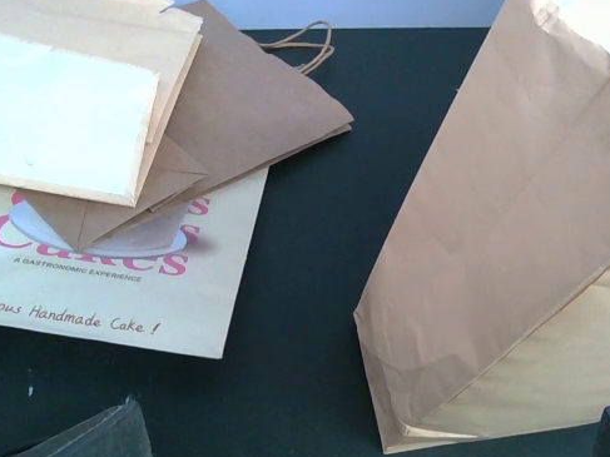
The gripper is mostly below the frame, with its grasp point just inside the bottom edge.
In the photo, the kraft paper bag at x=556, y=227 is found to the right of the gripper.
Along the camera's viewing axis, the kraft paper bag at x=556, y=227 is 7 inches out.
